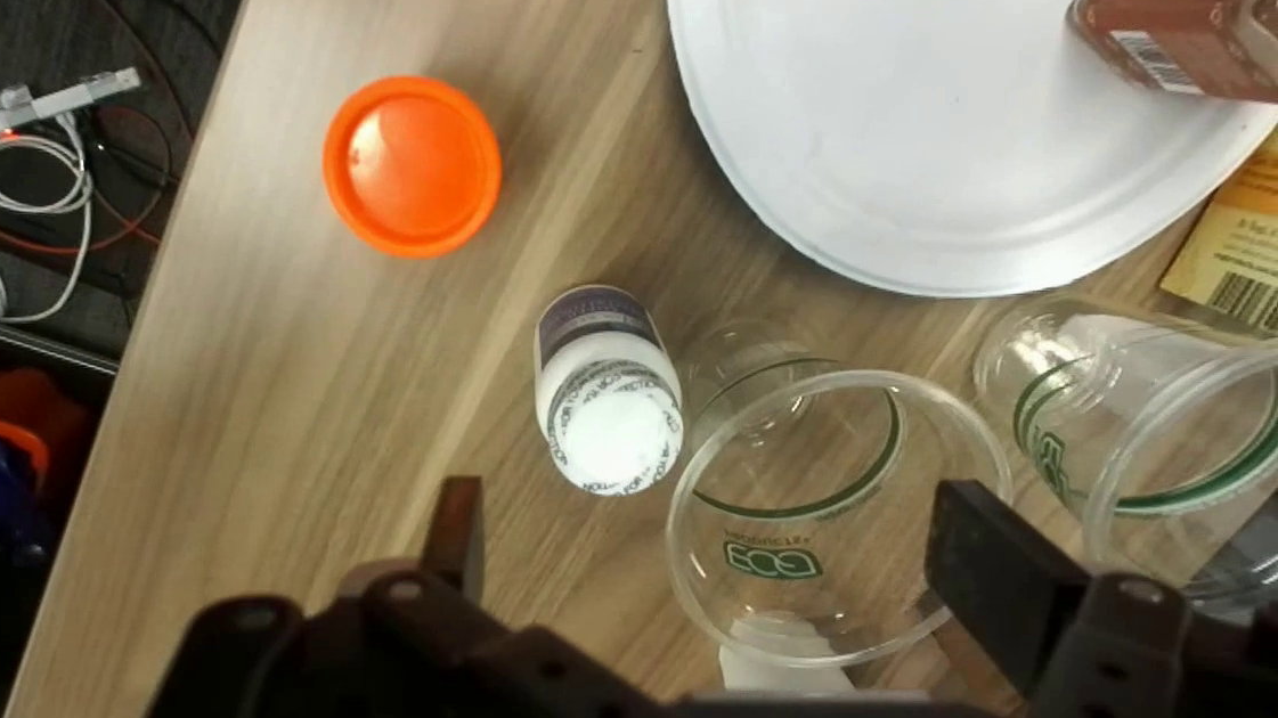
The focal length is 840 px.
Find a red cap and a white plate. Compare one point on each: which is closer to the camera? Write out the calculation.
Red cap: pixel (414, 163), depth ≈ 24.3 cm
White plate: pixel (941, 146), depth ≈ 29.4 cm
Comparison: 24.3 < 29.4
Closer to the camera: red cap
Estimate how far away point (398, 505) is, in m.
0.348
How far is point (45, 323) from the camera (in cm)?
142.5
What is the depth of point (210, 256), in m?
0.304
